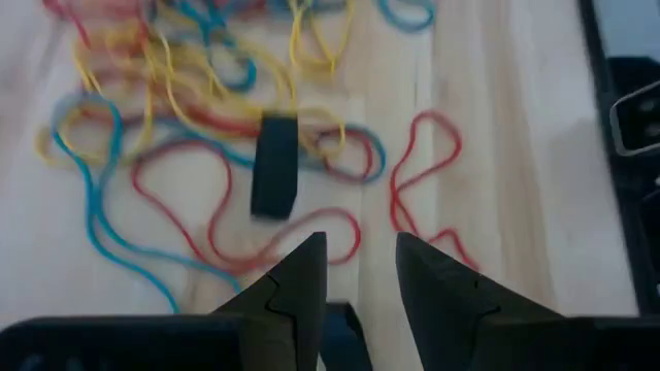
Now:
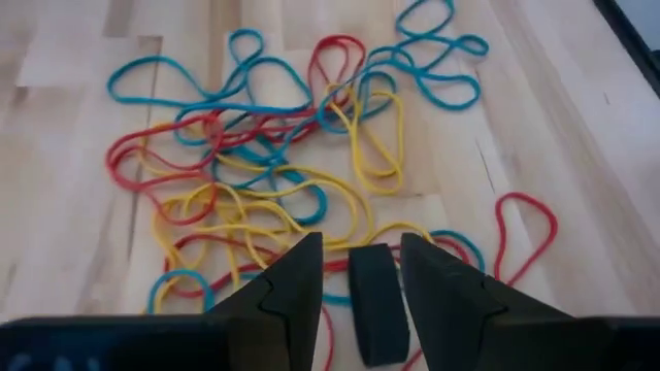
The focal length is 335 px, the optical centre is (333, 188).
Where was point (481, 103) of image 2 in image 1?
[431, 30]
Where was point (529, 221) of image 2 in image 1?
[438, 137]
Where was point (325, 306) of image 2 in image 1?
[231, 165]
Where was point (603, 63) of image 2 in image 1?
[553, 26]
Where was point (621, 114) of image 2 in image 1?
[551, 74]
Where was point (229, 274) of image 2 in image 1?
[143, 114]
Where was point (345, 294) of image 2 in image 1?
[252, 157]
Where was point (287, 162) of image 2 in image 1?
[225, 25]
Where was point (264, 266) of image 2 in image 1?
[180, 115]
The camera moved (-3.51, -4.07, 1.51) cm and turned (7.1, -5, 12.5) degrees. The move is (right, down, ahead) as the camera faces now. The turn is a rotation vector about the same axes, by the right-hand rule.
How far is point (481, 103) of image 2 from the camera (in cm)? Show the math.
Match in image 1: (431, 30)
Lens distortion: small
Corrected for the turn = (431, 30) rotated by (-7.1, 5, -12.5) degrees = (426, 55)
Parallax in x = 426 - 481 = -55 px
Pixels from centre = 426 - 333 = 93 px
Depth = (focal length * move right - pixels from centre * move ahead) / parallax = (335 * (-3.51) - 93 * 1.51) / (-55) = (-1175.85 - 140.43) / (-55) = -1316.28 / (-55) = 23.9 cm
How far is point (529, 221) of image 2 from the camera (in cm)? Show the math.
Match in image 1: (438, 137)
Lens distortion: small
Corrected for the turn = (438, 137) rotated by (-7.1, 5, -12.5) degrees = (460, 153)
Parallax in x = 460 - 529 = -69 px
Pixels from centre = 460 - 333 = 127 px
Depth = (focal length * move right - pixels from centre * move ahead) / parallax = (335 * (-3.51) - 127 * 1.51) / (-69) = (-1175.85 - 191.77) / (-69) = -1367.62 / (-69) = 19.8 cm
